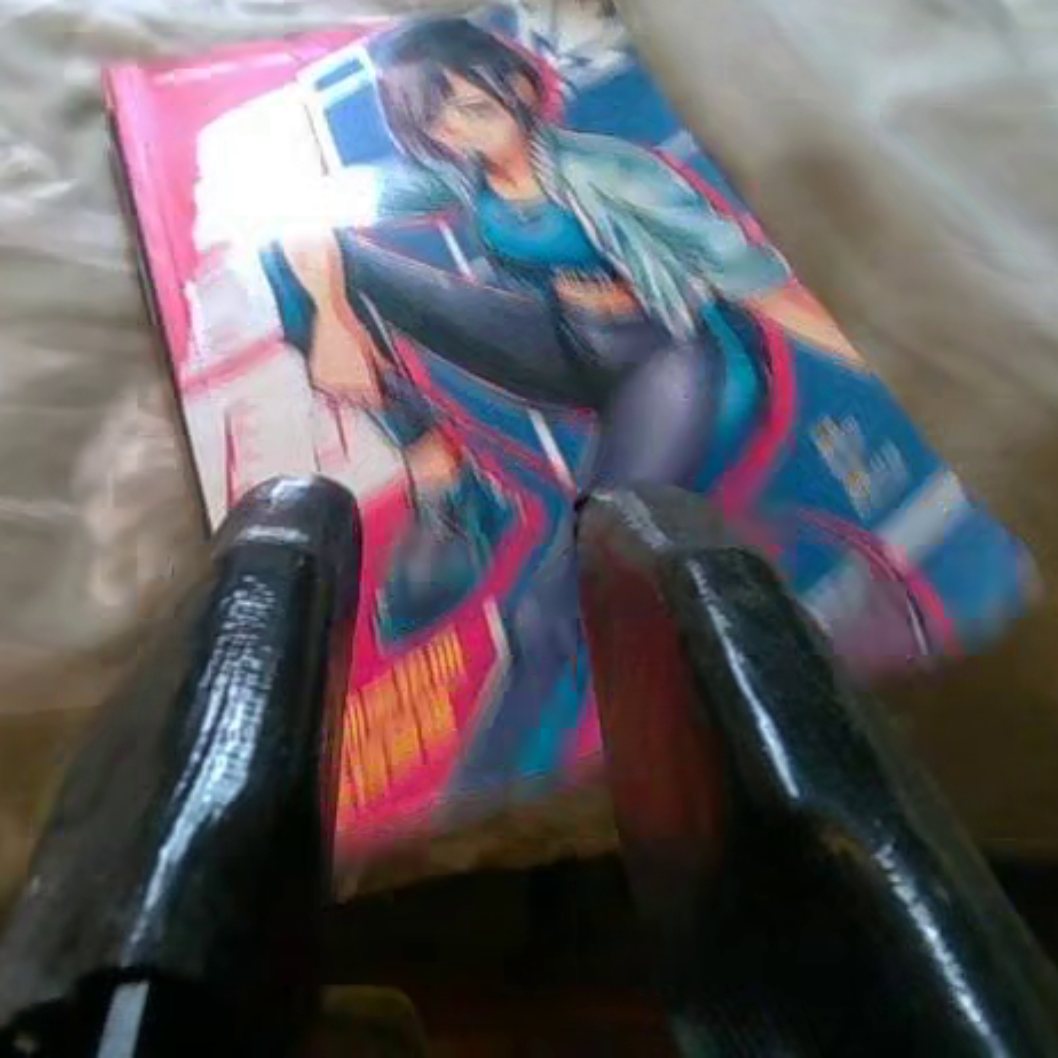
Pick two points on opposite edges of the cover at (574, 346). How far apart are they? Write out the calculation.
Actual span ~ 14.6 cm
Edge pixels: (199, 474), (788, 273)
Apparent span = sqrt((788 - 199)**2 + (474 - 273)**2) = 622 px
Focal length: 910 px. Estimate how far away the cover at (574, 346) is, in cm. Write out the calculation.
Depth = focal length * actual span / apparent span = 910 * 14.6 / 622 = 21.4 cm
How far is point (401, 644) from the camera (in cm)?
16.6
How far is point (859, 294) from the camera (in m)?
0.219
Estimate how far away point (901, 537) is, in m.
0.179
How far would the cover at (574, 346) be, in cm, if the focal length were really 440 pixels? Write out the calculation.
Depth = focal length * actual span / apparent span = 440 * 14.6 / 622 = 10.3 cm
